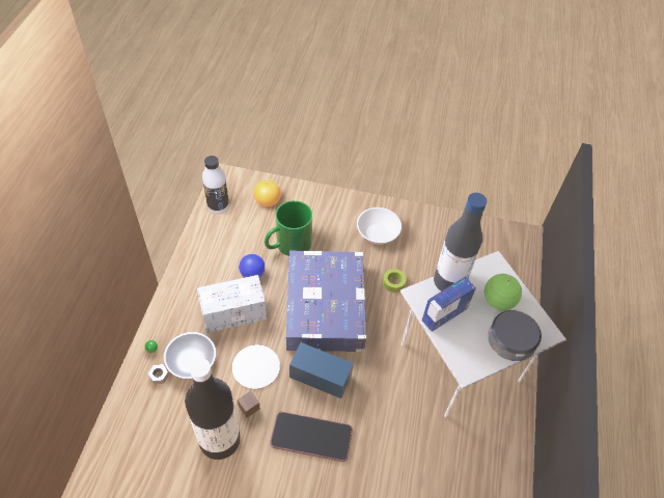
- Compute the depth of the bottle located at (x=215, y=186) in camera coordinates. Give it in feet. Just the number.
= 4.7
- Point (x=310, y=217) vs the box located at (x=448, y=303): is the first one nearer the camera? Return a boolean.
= false
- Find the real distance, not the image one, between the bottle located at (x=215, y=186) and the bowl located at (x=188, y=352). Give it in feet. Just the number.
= 1.2
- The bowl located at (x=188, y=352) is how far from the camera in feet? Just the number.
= 4.3
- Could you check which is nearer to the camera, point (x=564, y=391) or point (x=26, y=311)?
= point (x=564, y=391)
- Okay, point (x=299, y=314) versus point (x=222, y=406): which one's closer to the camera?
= point (x=222, y=406)
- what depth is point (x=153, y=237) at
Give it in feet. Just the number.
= 7.9
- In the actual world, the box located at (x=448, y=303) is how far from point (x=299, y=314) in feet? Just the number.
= 1.1
